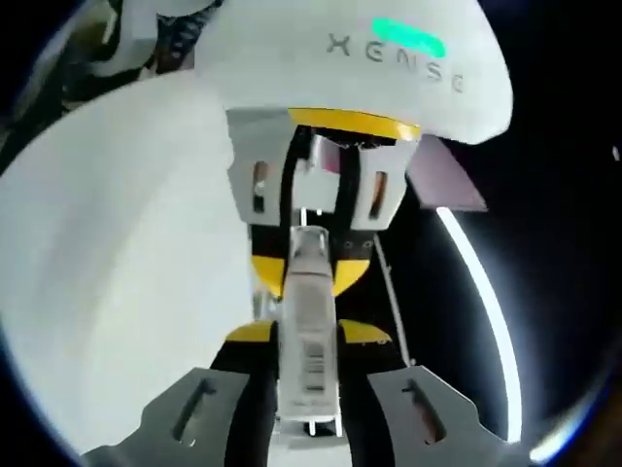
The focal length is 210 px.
Prompt: Where along the depth axis is pixel x=165, y=278, counting from the camera (centimeters)? Answer in a sentence.
Response: Looking through the camera, pixel x=165, y=278 is about 12.5 cm away.

Prompt: What's the z-distance of pixel x=158, y=325 from the camera (centimeters)? Answer in a sentence.
Response: Pixel x=158, y=325 sits 10.7 cm from the camera.

Prompt: What's the z-distance of pixel x=224, y=295 from the camera (centimeters)? Answer in a sentence.
Response: In camera coordinates, pixel x=224, y=295 has a depth of 26.4 cm.

Prompt: Which lies at a shorter distance from the camera: pixel x=226, y=233 or pixel x=174, y=310? Answer in a sentence.
Response: Checking pixel x=226, y=233 against pixel x=174, y=310, the one with less depth is pixel x=174, y=310.

Prompt: Could you figure out which of pixel x=293, y=329 and pixel x=298, y=272 is farther away? Answer in a sentence.
Response: Comparing how far pixel x=293, y=329 and pixel x=298, y=272 are from the camera, the farther is pixel x=298, y=272.

Prompt: how far away is pixel x=293, y=329 from pixel x=226, y=233
Use centimeters. Answer in a sentence.
Response: The vector from pixel x=226, y=233 to pixel x=293, y=329 has a length of 22.7 cm.

